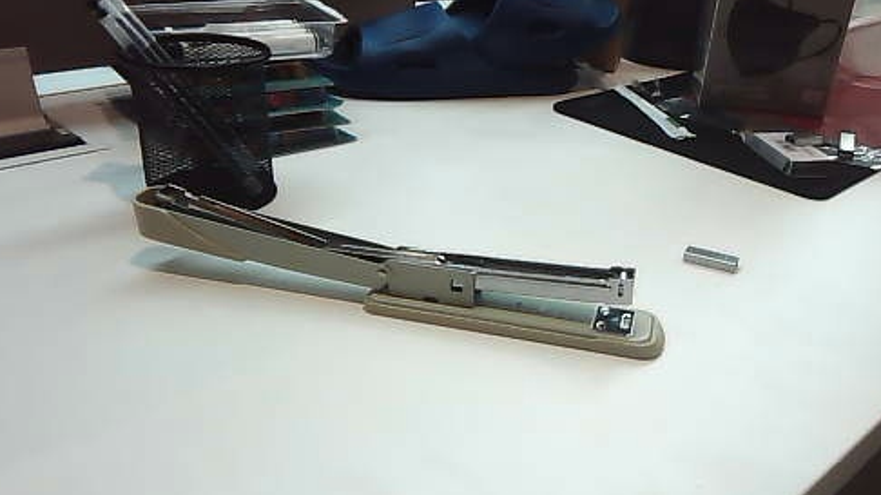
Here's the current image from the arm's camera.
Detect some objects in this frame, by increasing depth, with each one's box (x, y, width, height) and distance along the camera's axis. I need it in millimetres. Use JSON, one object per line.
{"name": "beige long-arm stapler", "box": [134, 185, 531, 174], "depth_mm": 444}
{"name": "black mesh pen holder", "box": [116, 34, 161, 175], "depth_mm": 515}
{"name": "black mat", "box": [555, 74, 321, 125], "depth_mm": 722}

